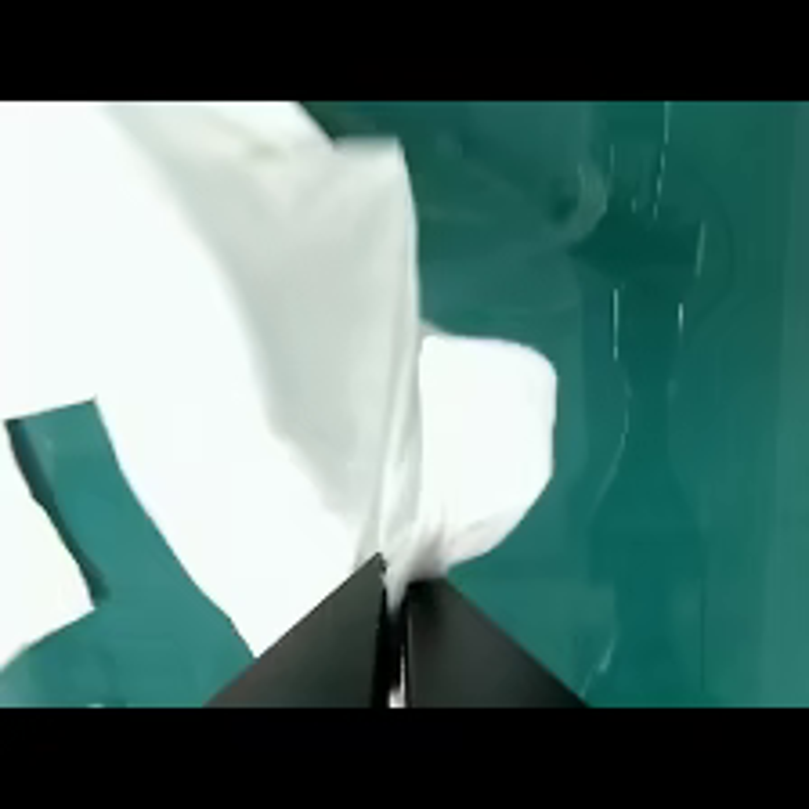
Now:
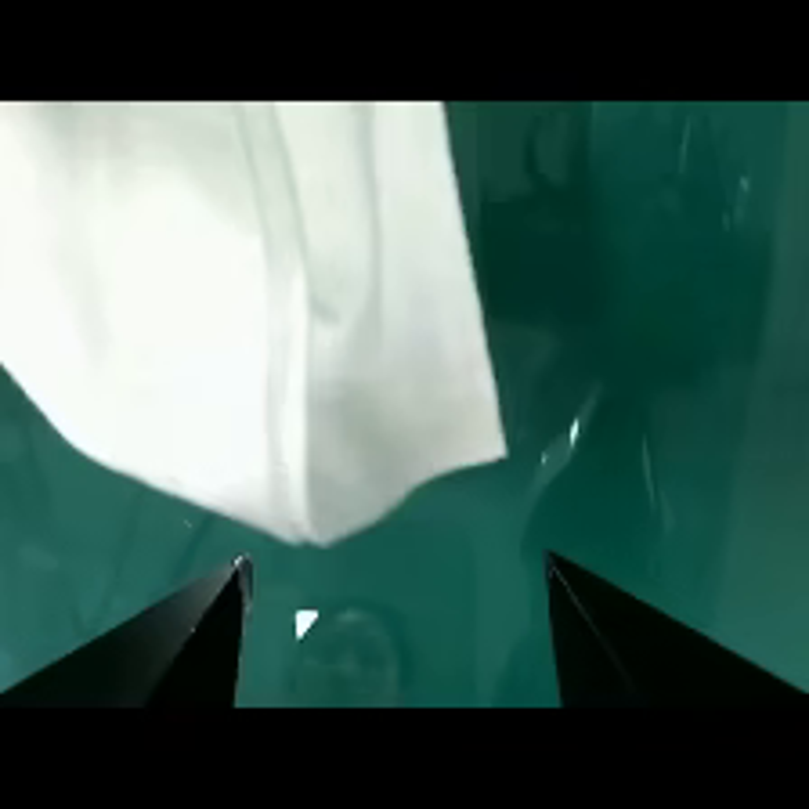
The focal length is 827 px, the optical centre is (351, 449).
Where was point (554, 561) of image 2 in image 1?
on the gripper
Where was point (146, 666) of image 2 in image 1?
on the gripper
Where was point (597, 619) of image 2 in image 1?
on the gripper
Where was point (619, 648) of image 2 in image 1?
on the gripper
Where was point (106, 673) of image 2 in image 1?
on the gripper
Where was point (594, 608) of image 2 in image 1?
on the gripper
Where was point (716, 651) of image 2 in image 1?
on the gripper
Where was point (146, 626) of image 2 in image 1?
on the gripper
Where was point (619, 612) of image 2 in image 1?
on the gripper
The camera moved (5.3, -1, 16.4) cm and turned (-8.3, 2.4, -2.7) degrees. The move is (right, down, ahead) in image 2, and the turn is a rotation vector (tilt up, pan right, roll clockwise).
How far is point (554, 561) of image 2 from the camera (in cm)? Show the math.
Same point in image 1: it moves with the camera, so can't triangulate
Depth: about 15.9 cm
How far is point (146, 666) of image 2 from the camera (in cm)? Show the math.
Same point in image 1: it moves with the camera, so can't triangulate
Depth: about 11.8 cm
